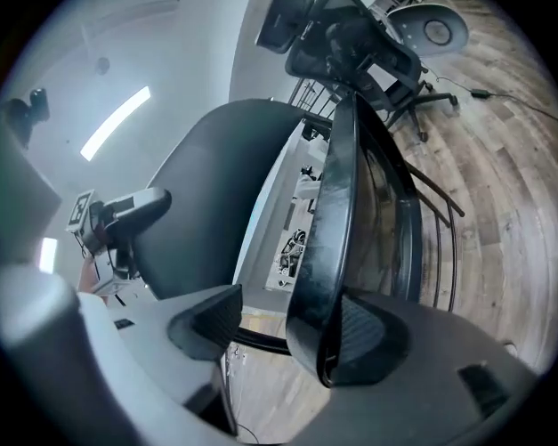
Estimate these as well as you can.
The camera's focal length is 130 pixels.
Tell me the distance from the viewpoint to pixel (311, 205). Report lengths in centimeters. 177.3
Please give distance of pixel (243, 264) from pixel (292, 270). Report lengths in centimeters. 142.6
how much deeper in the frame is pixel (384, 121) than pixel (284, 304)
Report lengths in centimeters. 61.9
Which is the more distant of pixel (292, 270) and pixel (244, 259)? pixel (292, 270)
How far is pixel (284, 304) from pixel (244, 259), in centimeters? 17.4
